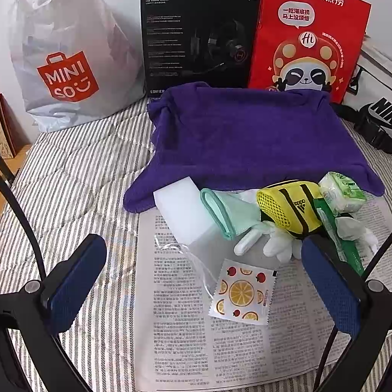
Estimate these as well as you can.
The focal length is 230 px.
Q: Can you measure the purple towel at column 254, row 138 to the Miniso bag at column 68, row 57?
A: 323 millimeters.
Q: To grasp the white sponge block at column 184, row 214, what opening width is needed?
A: 45 millimeters.
